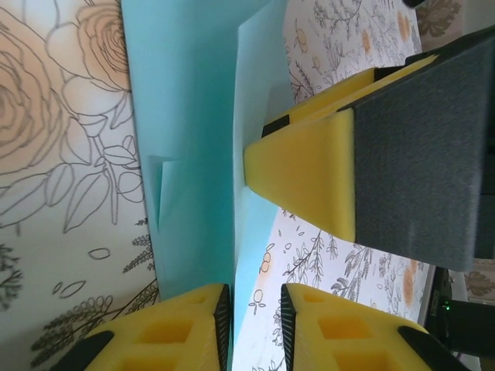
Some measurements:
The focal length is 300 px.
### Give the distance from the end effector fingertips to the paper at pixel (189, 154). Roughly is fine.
The paper at pixel (189, 154) sits 5 centimetres from the gripper's fingertips.

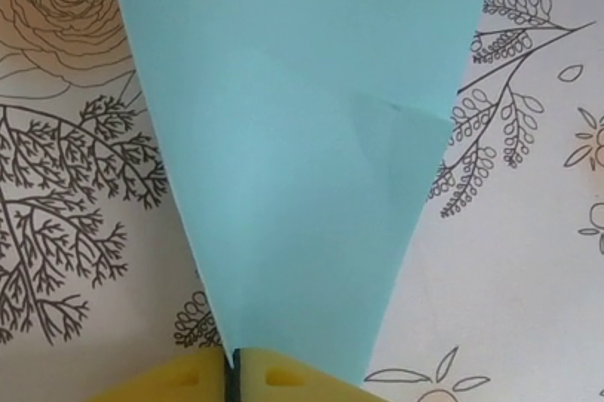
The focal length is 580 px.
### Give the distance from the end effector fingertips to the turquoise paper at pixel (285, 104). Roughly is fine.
The turquoise paper at pixel (285, 104) sits 5 centimetres from the gripper's fingertips.

